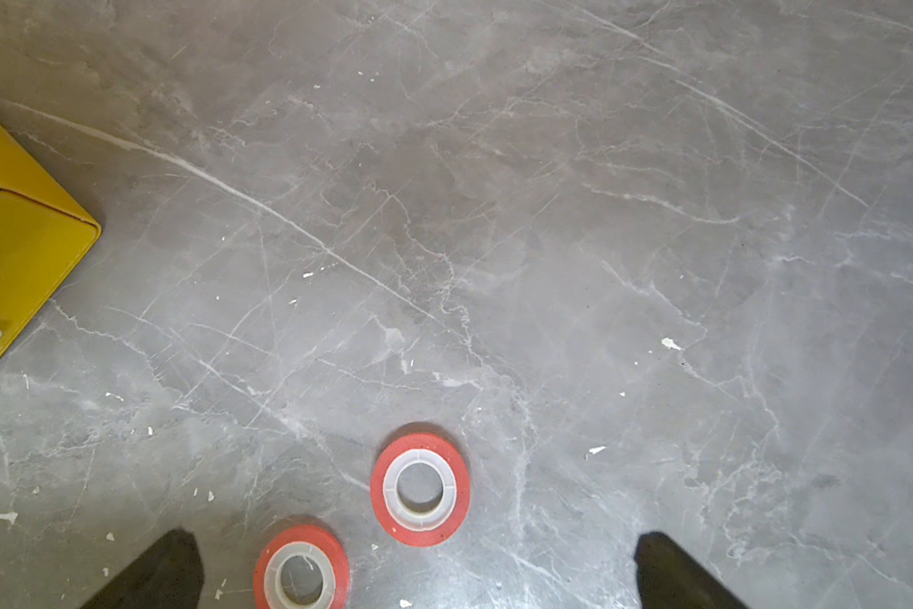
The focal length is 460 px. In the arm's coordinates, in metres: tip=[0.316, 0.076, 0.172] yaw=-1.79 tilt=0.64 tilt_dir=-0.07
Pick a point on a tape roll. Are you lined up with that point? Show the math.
Tape roll: pixel (413, 525)
Where the gripper would land if lowered straight down: (441, 443)
Error right in the picture ≈ -0.016 m
Error up in the picture ≈ -0.040 m
Picture right, in the arm's axes = (cos(yaw), sin(yaw)) = (cos(-1.79), sin(-1.79)) = (-0.217, -0.976)
Picture up, in the arm's axes = (-sin(yaw), cos(yaw)) = (0.976, -0.217)
Move = error right × picture right + error up × picture up = -0.016 × (-0.217, -0.976) + (-0.040) × (0.976, -0.217) = (-0.036, 0.024) m
Goal = tip + move = (0.316, 0.076) + (-0.036, 0.024) = (0.280, 0.100) m
Length of the move = √((-0.036)² + 0.024²) = 0.043 m
Lined up (within 0.02 m)? 0.043 ≥ 0.02, so no
